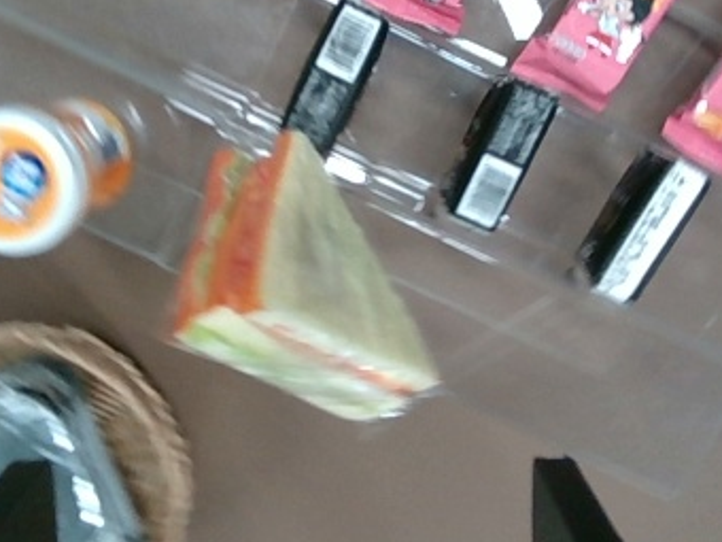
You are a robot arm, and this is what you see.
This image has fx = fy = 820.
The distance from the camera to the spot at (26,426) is fifty-two centimetres.
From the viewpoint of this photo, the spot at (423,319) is fifty-six centimetres away.
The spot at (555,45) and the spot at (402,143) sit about twelve centimetres from each other.
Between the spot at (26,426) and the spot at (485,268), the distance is thirty-one centimetres.
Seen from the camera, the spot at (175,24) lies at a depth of fifty-one centimetres.
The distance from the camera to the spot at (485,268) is fifty-five centimetres.
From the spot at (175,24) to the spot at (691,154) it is thirty-three centimetres.
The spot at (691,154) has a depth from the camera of forty-eight centimetres.
